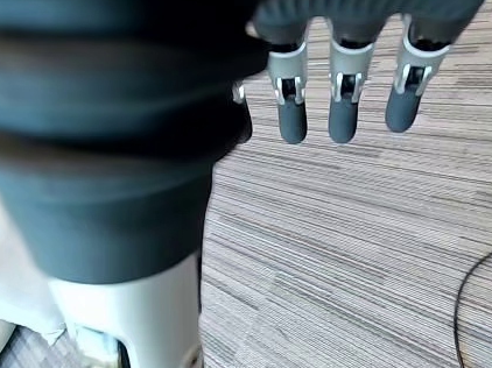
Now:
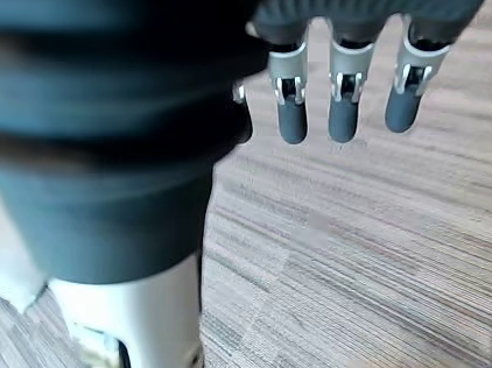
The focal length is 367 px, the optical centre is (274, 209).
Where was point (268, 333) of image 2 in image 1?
[258, 347]
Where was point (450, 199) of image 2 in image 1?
[411, 213]
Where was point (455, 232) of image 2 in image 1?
[416, 242]
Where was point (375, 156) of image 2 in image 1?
[347, 179]
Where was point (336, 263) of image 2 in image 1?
[315, 278]
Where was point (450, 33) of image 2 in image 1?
on the gripper
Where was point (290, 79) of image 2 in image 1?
on the gripper
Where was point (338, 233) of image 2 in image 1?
[316, 251]
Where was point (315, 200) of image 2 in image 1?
[296, 223]
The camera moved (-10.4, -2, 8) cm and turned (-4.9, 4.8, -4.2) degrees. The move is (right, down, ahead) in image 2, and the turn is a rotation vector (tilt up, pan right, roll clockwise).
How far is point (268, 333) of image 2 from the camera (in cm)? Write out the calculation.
Same point in image 1: (258, 347)
Lens distortion: small
Without the rotation = (258, 347) rotated by (4.9, -4.8, 4.2) degrees = (219, 311)
Disparity in x = 219 - 268 = -49 px
Pixels from centre = 219 - 274 = -55 px
Depth = (focal length * move right - pixels from centre * move ahead) / disparity = (367 * (-10.4) - (-55) * 8) / (-49) = (-3816.8 - (-440)) / (-49) = -3376.8 / (-49) = 68.9 cm
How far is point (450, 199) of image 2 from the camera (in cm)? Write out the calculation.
Same point in image 1: (411, 213)
Lens distortion: small
Without the rotation = (411, 213) rotated by (4.9, -4.8, 4.2) degrees = (378, 191)
Disparity in x = 378 - 450 = -72 px
Pixels from centre = 378 - 274 = 104 px
Depth = (focal length * move right - pixels from centre * move ahead) / disparity = (367 * (-10.4) - 104 * 8) / (-72) = (-3816.8 - 832) / (-72) = -4648.8 / (-72) = 64.6 cm
